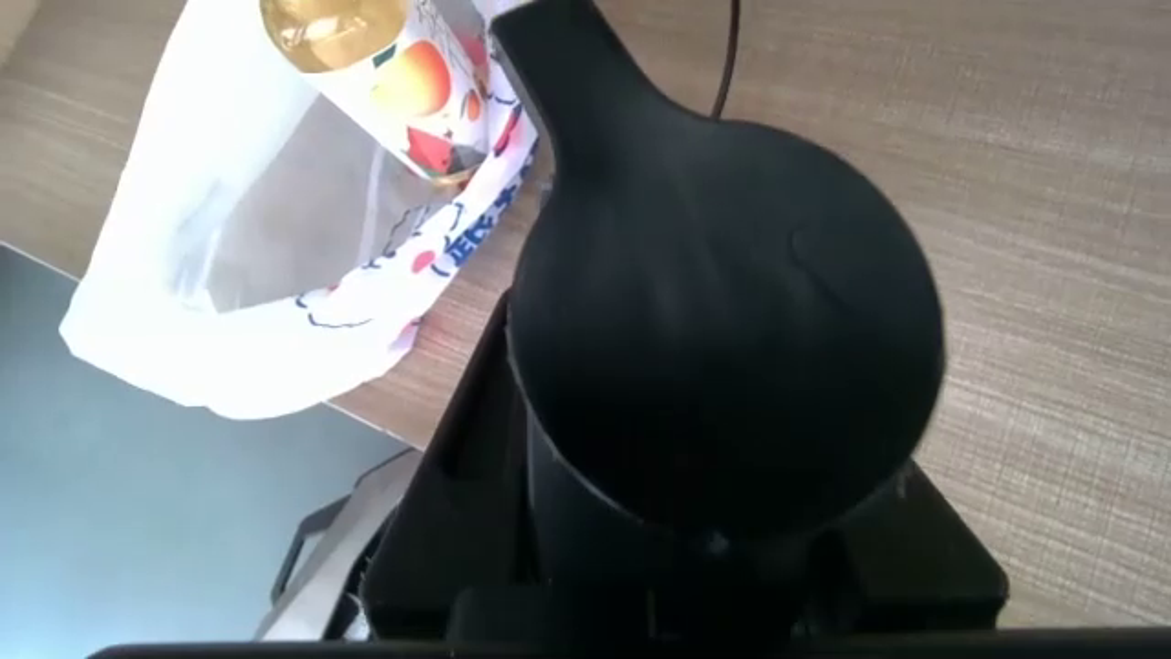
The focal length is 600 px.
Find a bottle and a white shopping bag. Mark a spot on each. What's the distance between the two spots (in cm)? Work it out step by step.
Bottle: pixel (376, 52), depth ≈ 26.1 cm
White shopping bag: pixel (205, 249), depth ≈ 38.3 cm
Difference across the image ≈ 16.7 cm
Depth difference = 38.3 - 26.1 = 12.2 cm
Distance = √(difference across the image² + depth difference²) = √(16.7² + 12.2²) = 20.7 cm
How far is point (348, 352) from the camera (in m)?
0.31
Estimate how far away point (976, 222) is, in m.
0.29
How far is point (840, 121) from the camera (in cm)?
31.9
